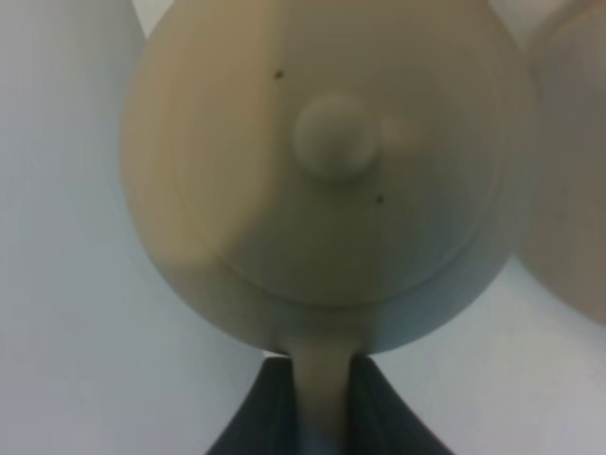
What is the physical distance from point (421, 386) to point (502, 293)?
2.94 inches

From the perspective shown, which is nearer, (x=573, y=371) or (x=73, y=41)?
(x=573, y=371)

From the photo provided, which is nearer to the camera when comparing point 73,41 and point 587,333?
point 587,333

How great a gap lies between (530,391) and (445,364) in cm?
3.7

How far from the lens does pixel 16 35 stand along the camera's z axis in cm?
29.9

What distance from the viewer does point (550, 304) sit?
0.212 metres

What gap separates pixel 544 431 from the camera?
0.240 meters

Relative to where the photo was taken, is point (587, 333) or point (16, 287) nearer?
point (587, 333)

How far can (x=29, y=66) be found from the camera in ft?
0.996

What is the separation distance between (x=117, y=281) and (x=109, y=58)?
0.408 feet

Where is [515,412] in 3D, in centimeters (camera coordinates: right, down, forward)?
(9.0, 8.0, 24.6)

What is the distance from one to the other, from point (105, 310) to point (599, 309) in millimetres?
260

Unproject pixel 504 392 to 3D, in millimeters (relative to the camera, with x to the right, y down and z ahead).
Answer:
(85, 71, 246)

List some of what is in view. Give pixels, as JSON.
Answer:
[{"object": "brown teapot", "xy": [332, 161]}]

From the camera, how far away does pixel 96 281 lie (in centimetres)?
33.5

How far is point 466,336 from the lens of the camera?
0.245 metres

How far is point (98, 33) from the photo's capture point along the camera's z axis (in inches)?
12.00

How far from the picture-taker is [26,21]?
29.7 cm
